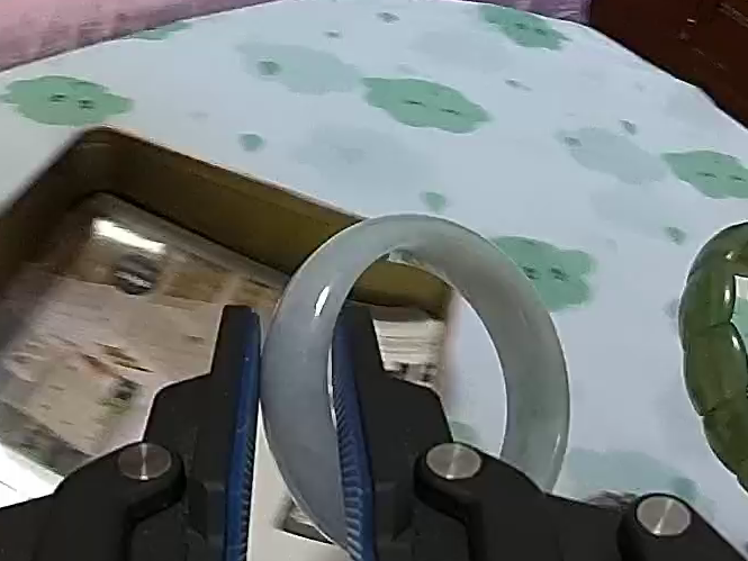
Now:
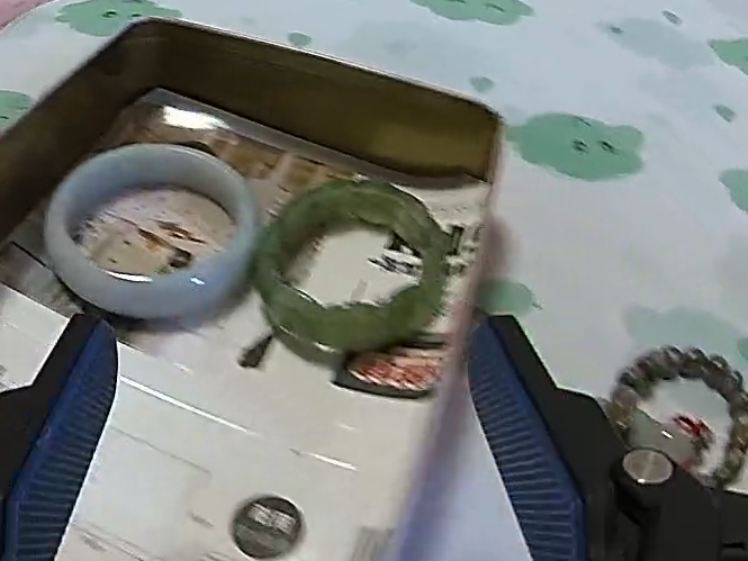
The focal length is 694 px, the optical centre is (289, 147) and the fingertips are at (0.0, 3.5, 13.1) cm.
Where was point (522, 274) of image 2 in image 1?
[466, 413]
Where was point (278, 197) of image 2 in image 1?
[223, 322]
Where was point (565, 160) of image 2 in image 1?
[515, 287]
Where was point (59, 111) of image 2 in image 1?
[5, 227]
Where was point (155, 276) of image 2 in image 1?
[99, 406]
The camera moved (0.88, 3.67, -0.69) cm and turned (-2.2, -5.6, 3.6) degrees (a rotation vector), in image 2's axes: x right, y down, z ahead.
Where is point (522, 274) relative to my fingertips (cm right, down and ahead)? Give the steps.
In image 1: (466, 413)
Lens distortion: too large to triangulate
Depth by eye ≈ 23.2 cm
Right of the camera ≈ 8.2 cm
Down from the camera ≈ 4.5 cm
From the fingertips = (right, down, depth) - fingertips = (8.2, 4.5, 23.2) - (0.0, 3.5, 13.1) = (8.2, 1.0, 10.1) cm
Between the fingers? no
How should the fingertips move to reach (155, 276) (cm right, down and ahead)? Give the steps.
In image 1: (99, 406)
Lens distortion: too large to triangulate
Depth by eye ≈ 20.5 cm
Right of the camera = (x - centre x) * depth / focal length = (155 - 289) * 20.5 / 694 = -4.0 cm
Down from the camera = (y - centre y) * depth / focal length = (276 - 147) * 20.5 / 694 = 3.8 cm
From the fingertips = (right, down, depth) - fingertips = (-4.0, 3.8, 20.5) - (0.0, 3.5, 13.1) = (-4.0, 0.3, 7.4) cm
Between the fingers? no
